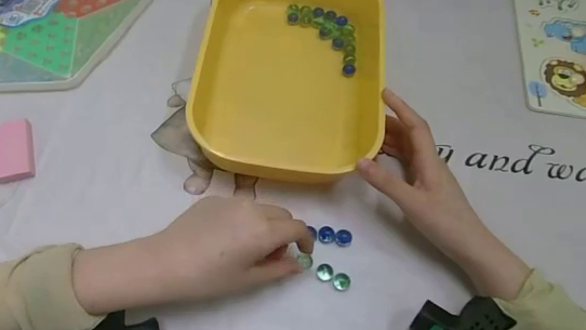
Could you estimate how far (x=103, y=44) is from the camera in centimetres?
50.4

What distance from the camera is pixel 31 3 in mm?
503

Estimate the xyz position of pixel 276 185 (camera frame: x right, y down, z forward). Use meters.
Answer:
(-0.015, 0.019, 0.466)

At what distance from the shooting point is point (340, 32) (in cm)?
53.2

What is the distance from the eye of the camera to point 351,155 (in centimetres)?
47.2

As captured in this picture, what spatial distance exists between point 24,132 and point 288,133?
24.1cm

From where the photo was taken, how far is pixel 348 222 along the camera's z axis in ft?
1.496

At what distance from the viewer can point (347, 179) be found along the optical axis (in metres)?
0.471

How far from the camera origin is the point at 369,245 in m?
0.451

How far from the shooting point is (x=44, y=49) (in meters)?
0.490

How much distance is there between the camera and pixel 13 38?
0.489 m

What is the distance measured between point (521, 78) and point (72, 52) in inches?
17.94

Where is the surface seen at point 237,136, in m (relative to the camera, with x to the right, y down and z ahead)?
(-0.050, -0.028, 0.469)

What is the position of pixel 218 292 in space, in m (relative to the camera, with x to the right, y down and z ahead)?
(-0.050, 0.092, 0.360)
